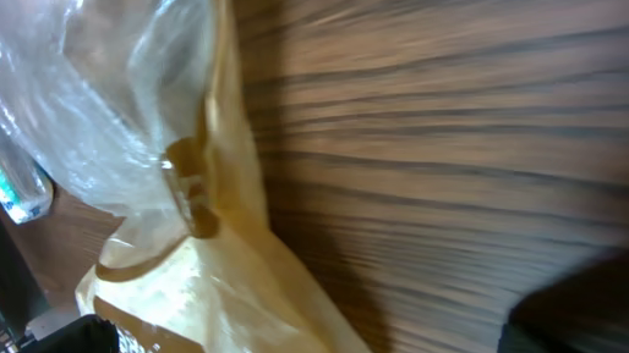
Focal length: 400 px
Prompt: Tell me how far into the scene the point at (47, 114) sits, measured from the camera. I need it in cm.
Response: Roughly 11.0 centimetres.

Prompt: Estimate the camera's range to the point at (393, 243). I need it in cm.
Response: Roughly 10.8 centimetres.

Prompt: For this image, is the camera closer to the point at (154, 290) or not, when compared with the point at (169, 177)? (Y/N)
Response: N.

